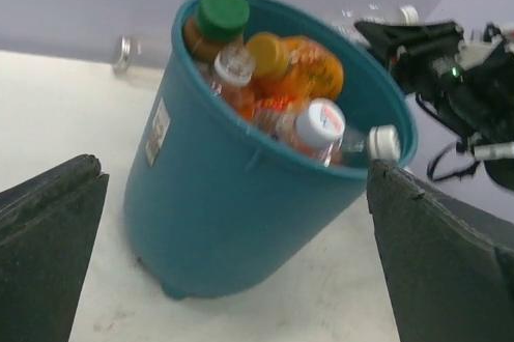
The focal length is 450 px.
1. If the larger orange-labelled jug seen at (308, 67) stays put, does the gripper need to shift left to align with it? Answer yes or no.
no
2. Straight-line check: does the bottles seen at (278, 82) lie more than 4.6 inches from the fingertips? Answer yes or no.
yes
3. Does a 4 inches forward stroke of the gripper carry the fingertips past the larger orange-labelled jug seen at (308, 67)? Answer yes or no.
no
